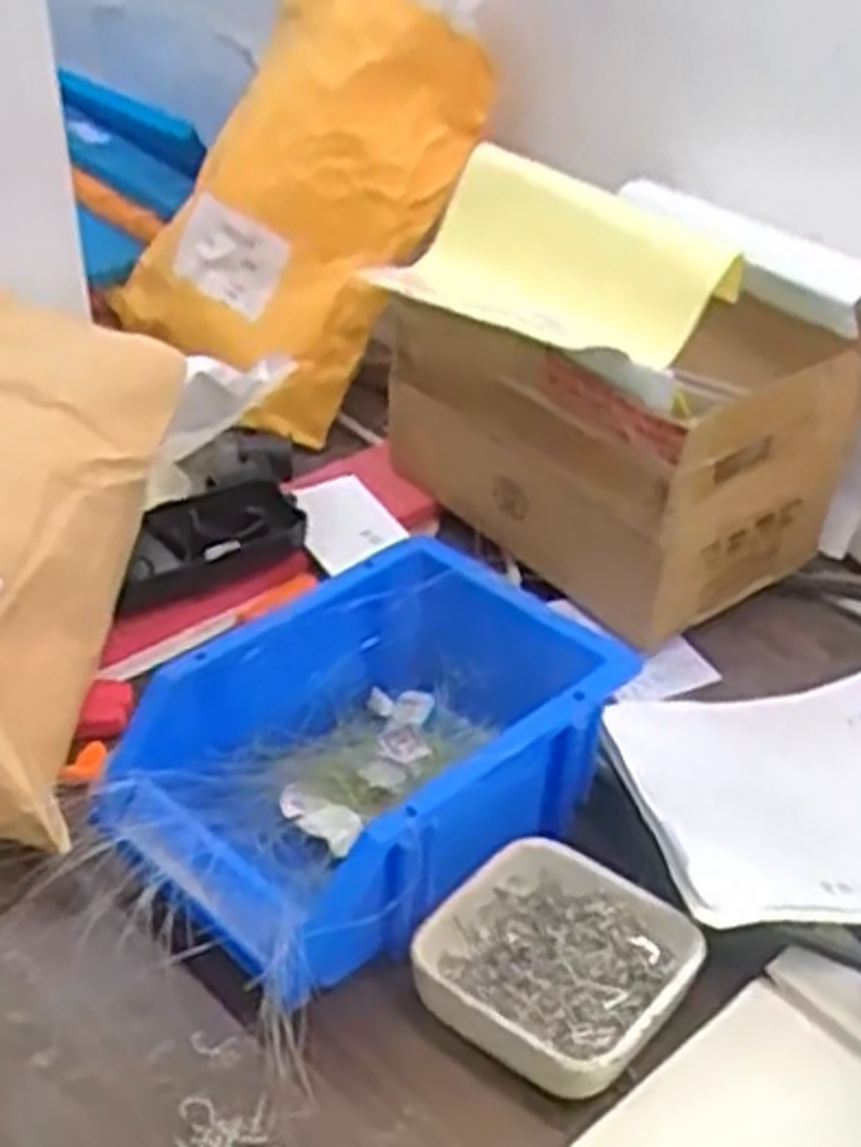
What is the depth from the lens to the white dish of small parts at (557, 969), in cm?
47.4
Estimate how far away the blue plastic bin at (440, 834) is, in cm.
52.3
